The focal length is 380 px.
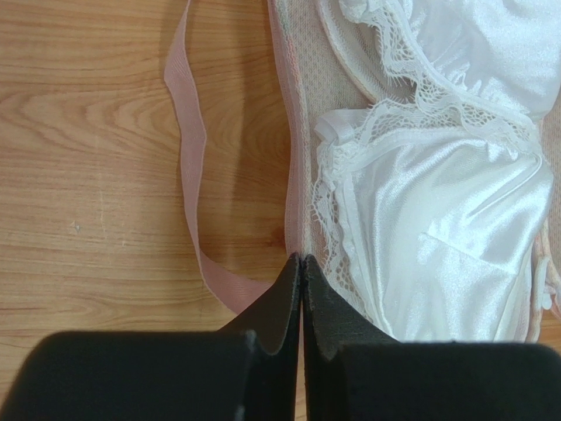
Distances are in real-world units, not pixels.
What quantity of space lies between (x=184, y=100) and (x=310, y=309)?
0.124 metres

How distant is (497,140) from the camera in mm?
186

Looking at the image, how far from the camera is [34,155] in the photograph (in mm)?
162

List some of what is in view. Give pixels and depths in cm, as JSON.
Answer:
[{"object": "bra", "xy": [443, 219], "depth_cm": 18.2}]

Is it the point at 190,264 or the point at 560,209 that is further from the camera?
the point at 560,209

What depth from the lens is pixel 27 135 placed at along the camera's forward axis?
0.529 feet

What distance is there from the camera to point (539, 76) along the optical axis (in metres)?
0.190

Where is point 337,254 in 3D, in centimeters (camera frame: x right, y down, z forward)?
(2.5, 1.9, 16.7)

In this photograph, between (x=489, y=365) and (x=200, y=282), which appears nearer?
(x=489, y=365)

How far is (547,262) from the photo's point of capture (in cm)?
23.0

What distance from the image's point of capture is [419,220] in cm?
17.8

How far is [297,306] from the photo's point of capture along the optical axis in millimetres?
95

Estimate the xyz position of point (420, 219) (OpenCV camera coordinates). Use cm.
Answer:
(6.7, 0.4, 17.8)

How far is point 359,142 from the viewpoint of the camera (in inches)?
6.45

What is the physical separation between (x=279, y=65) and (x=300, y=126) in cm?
3.6

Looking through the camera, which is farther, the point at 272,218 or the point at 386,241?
the point at 272,218

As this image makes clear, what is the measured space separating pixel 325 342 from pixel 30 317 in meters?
0.154
